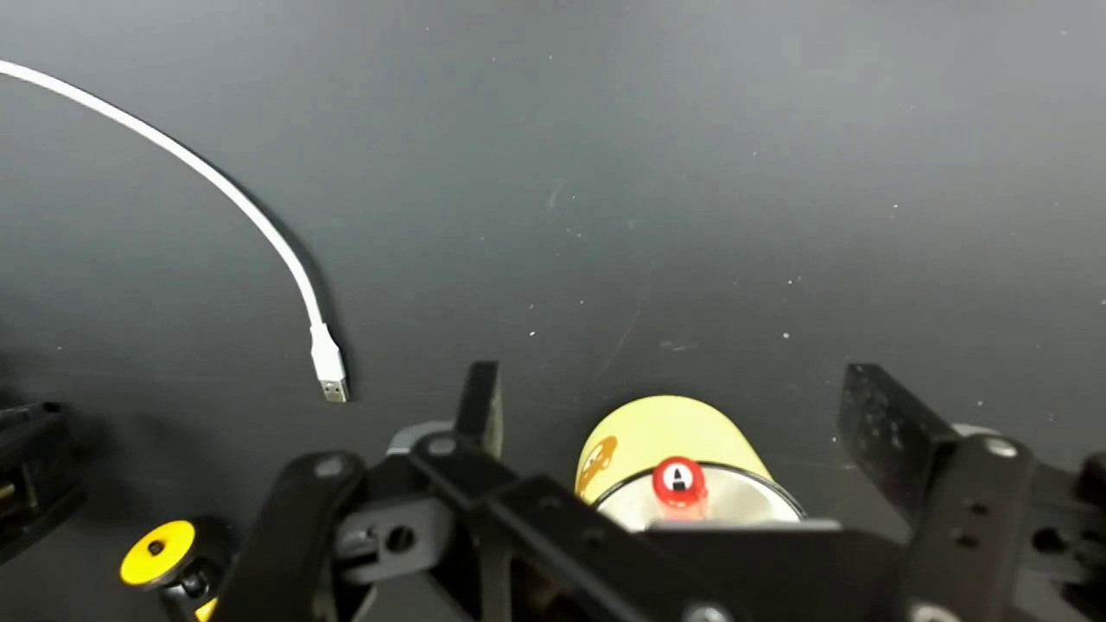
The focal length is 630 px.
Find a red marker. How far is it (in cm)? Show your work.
Position in the image: (677, 473)
Edge pixels: (653, 488), (706, 488)
Size in the image = 706 − 653 = 53 px
True size ≈ 1.7 cm
Depth = focal length × true size ÷ size in the image = 630 × 1.7 ÷ 53 = 20.2 cm
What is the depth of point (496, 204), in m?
0.293
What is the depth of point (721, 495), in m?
0.225
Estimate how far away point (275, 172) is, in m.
0.294
